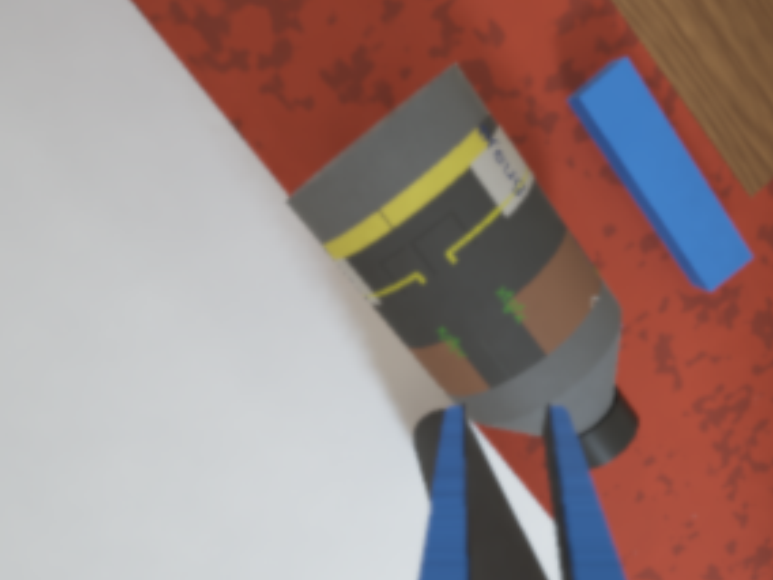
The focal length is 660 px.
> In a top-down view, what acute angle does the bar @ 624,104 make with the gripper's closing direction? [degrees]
51
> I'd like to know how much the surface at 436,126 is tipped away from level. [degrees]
26
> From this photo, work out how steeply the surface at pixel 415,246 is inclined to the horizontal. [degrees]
18
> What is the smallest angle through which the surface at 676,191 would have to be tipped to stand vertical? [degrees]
90
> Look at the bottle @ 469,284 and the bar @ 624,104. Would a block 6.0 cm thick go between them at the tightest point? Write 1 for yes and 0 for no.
0
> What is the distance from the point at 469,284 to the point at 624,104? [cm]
8.9
